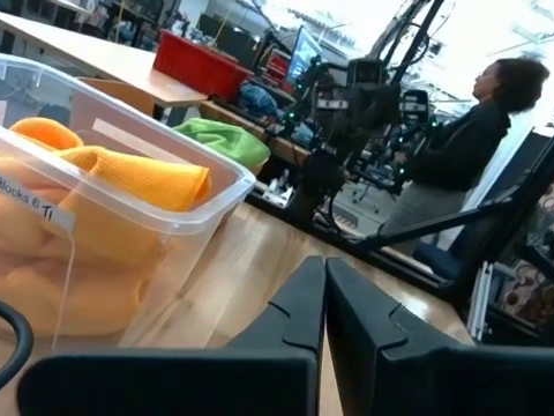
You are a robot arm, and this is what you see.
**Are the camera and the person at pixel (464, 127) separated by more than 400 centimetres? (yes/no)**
No

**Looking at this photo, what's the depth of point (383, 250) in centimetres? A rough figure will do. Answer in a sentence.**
Point (383, 250) has a depth from the camera of 79 centimetres.

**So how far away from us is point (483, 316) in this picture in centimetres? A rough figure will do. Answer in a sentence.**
As far as I can tell, point (483, 316) is 66 centimetres from the camera.

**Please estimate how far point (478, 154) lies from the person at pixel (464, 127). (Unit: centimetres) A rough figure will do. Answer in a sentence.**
The person at pixel (464, 127) lies at a distance from point (478, 154) of about 15 centimetres.

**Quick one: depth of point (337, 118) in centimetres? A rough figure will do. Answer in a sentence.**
Point (337, 118) appears at a camera distance of 57 centimetres.

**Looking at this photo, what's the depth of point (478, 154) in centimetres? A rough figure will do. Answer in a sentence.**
Point (478, 154) sits 186 centimetres from the camera.

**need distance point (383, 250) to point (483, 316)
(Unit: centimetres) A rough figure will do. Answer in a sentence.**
Between point (383, 250) and point (483, 316), the distance is 22 centimetres.

